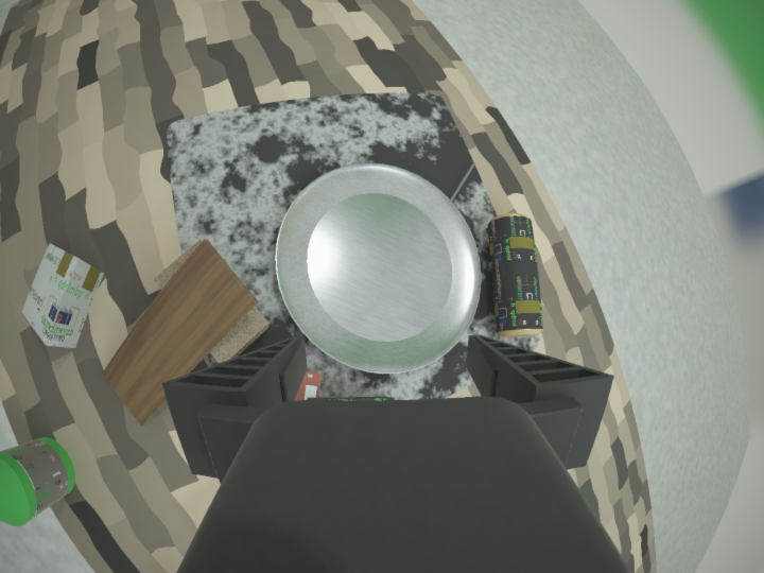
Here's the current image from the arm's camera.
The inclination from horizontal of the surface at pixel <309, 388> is 0 degrees.
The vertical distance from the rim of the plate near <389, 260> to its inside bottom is 11mm.
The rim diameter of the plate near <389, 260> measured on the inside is 212mm.
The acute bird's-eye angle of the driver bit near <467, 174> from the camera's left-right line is 57 degrees.
